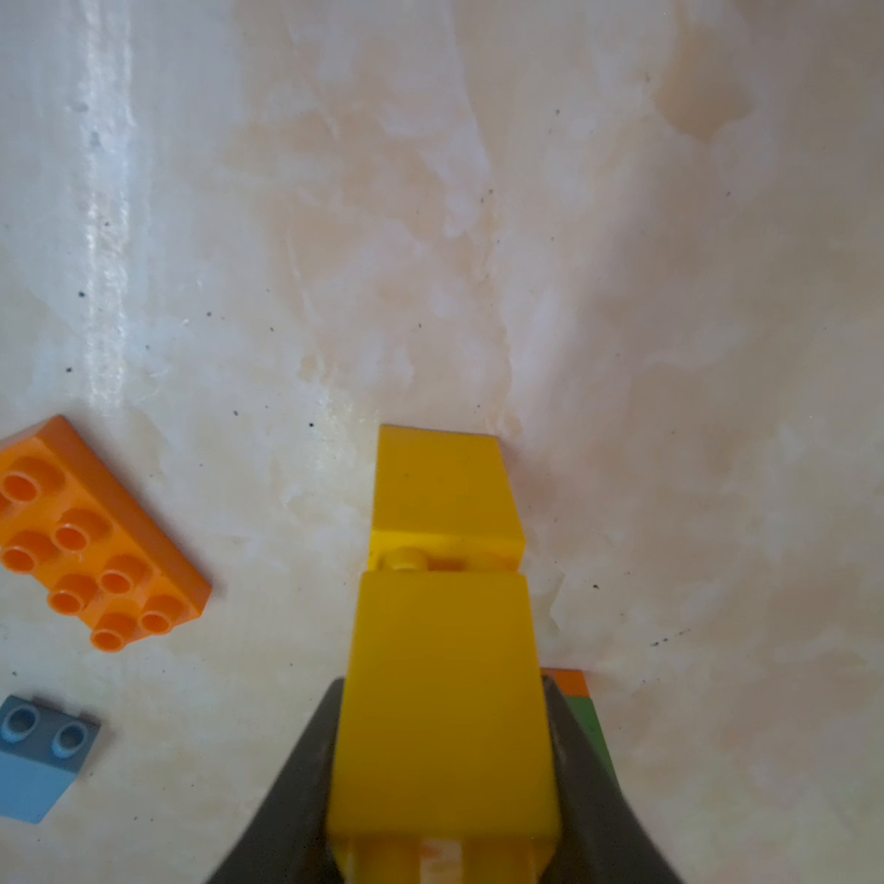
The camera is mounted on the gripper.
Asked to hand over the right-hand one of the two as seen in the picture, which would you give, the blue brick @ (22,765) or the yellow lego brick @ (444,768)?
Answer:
the yellow lego brick
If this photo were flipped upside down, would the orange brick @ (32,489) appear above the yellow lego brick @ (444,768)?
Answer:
no
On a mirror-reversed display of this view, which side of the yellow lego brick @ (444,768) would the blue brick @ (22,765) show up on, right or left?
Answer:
right
